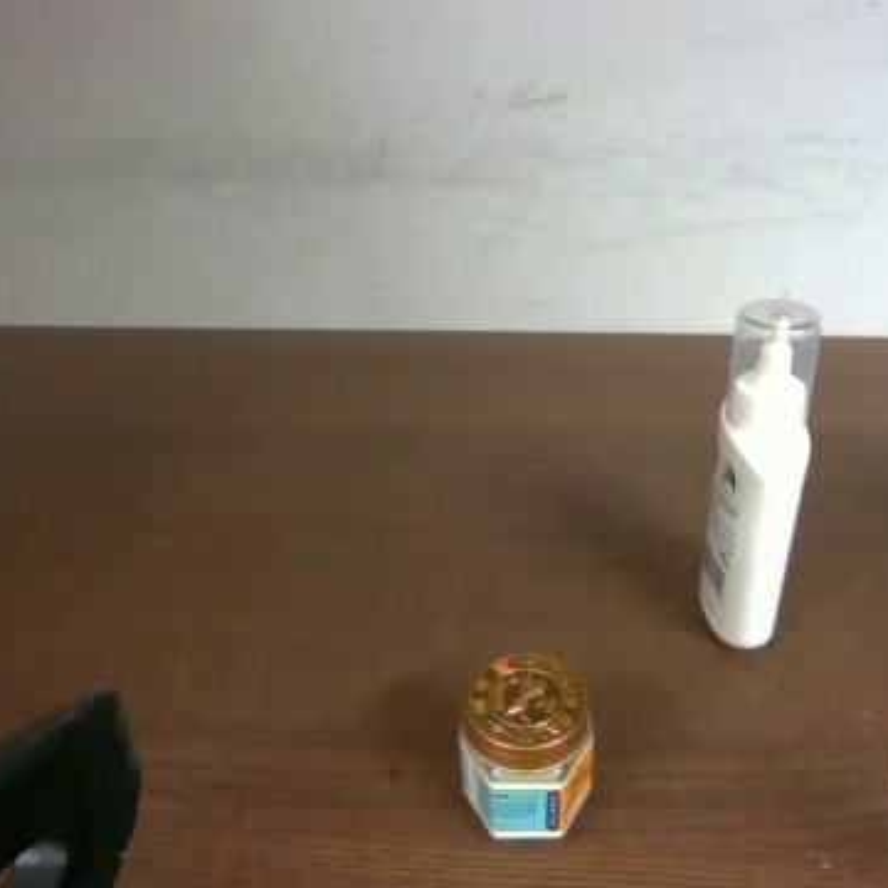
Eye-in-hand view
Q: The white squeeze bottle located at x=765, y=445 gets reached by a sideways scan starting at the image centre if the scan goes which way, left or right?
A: right
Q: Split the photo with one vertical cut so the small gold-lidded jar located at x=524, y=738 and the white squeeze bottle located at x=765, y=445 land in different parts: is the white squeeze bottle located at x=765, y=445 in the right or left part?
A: right
